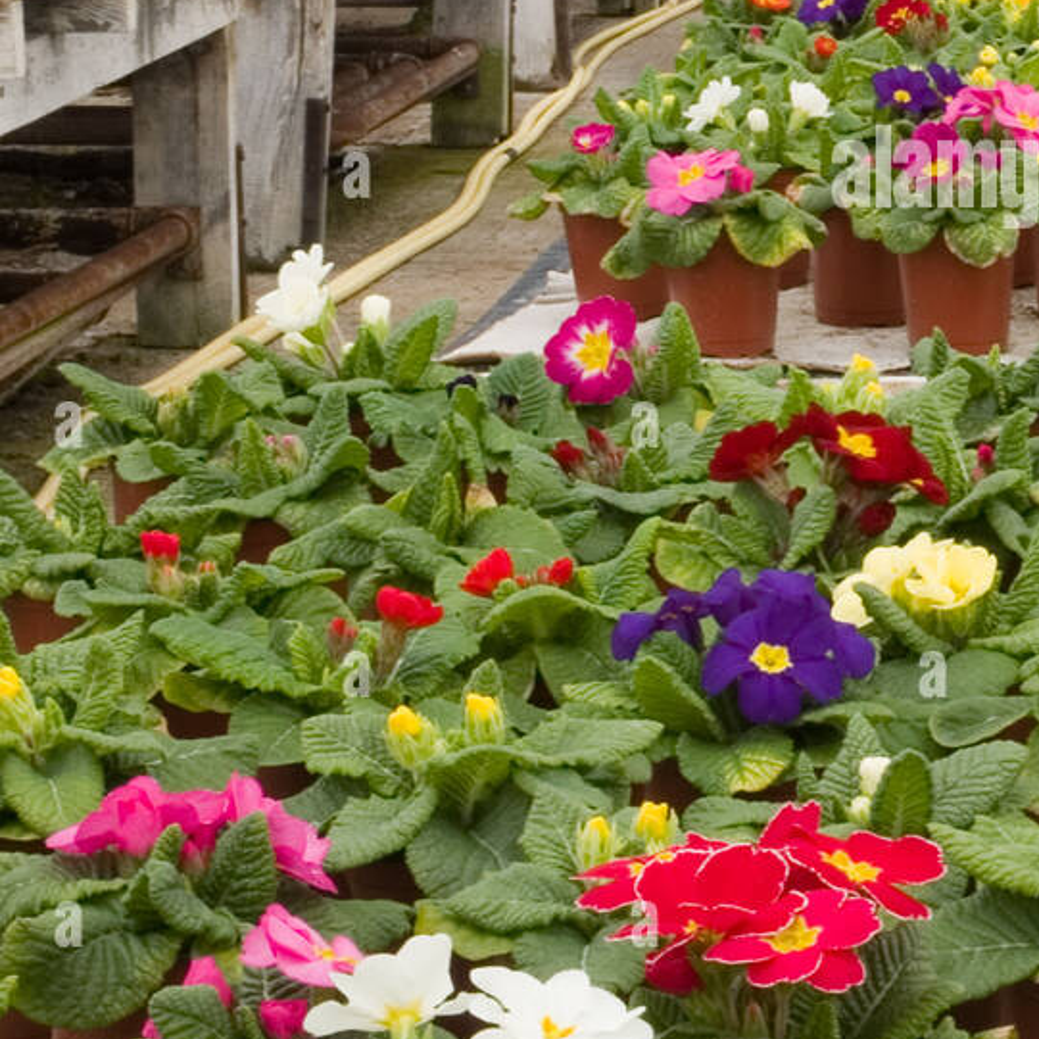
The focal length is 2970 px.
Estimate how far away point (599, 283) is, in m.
3.20
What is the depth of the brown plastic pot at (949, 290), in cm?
300.8
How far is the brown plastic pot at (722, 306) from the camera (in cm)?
306.1
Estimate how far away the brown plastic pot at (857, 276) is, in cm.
318.0
